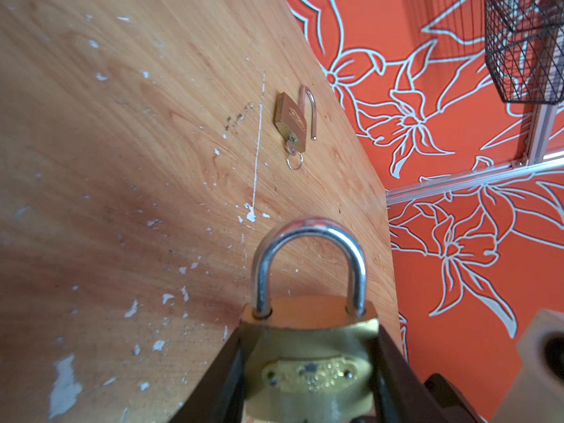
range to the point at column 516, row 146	0.57 m
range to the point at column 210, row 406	0.06 m
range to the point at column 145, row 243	0.15 m
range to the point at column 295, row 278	0.26 m
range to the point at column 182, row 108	0.18 m
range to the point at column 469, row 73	0.44 m
